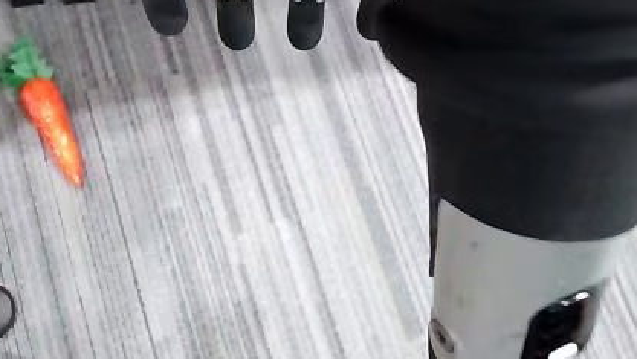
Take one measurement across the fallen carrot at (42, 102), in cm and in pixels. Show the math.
Actual span ≈ 17.7 cm
Edge pixels: (7, 49), (83, 162)
Apparent span = √((83 − 7)² + (162 − 49)²) = 136 px
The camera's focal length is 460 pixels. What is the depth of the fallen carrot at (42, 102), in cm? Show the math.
Distance = focal length × actual span ÷ apparent span = 460 × 17.7 ÷ 136 = 59.9 cm
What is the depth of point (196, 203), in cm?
64.9
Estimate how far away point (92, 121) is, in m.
0.636
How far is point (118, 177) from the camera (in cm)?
62.6
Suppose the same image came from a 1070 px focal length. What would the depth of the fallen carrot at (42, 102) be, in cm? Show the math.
Distance = focal length × actual span ÷ apparent span = 1070 × 17.7 ÷ 136 = 139.3 cm
